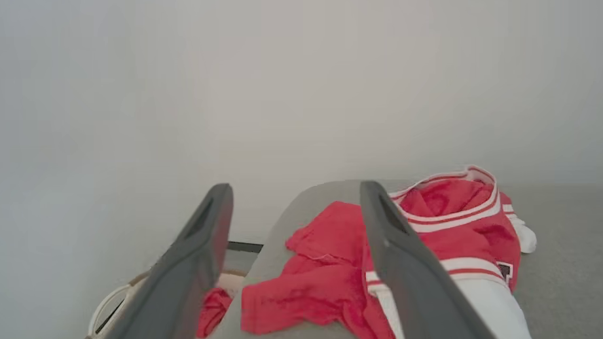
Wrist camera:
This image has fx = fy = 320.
What depth would a depth sensor at the camera report for the white wall at (303, 42) in metres? Leave out the unit.
Answer:
0.593
What depth would a depth sensor at the camera report for the spot at pixel (440, 285) in metres? Leave out the unit.
Answer:
0.066
What depth would a depth sensor at the camera report for the spot at pixel (493, 45) in metres? Leave out the unit.
Answer:
0.511
What depth would a depth sensor at the camera report for the spot at pixel (535, 119) in metres? Leave out the unit.
Answer:
0.549
